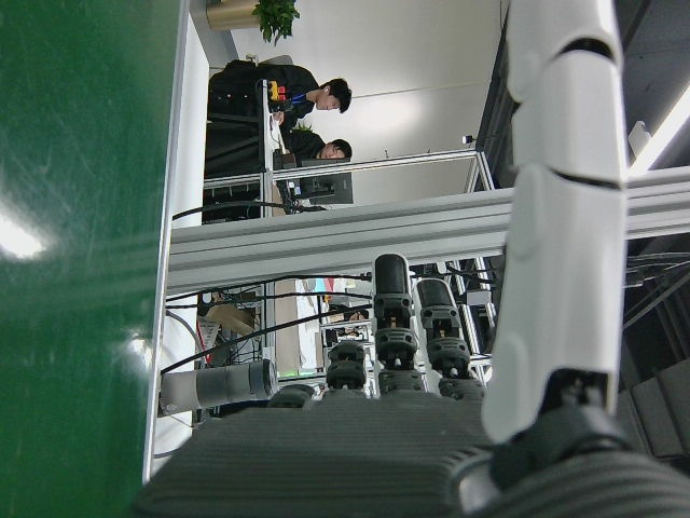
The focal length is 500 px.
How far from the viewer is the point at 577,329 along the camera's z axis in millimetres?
95

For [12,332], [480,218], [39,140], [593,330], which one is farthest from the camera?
[480,218]

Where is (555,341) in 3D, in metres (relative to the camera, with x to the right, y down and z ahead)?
(0.040, 0.015, 0.096)

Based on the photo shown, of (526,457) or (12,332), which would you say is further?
(12,332)

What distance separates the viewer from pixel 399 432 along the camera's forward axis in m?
0.125

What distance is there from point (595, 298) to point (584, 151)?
2.9 cm

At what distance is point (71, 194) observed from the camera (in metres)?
0.241

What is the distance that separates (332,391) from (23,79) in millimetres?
194

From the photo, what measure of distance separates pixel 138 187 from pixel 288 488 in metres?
0.263

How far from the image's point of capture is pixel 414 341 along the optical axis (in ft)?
0.758

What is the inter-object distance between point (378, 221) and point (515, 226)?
0.386m

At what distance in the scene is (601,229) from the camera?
3.77 inches

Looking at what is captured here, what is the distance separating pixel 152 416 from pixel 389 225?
28.0cm

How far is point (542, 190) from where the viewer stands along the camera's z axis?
0.100 m

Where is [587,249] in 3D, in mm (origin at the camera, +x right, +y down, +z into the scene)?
(46, -2, 95)

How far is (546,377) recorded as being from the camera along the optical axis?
0.097m

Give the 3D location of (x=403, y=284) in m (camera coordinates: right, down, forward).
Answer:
(0.031, 0.012, 0.267)

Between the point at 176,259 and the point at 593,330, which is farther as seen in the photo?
the point at 176,259

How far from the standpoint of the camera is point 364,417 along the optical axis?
0.131 metres

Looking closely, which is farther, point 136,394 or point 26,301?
point 136,394

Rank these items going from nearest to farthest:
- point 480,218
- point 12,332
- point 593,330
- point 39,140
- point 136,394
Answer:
point 593,330 < point 12,332 < point 39,140 < point 136,394 < point 480,218

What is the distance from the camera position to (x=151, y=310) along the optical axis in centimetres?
31.2
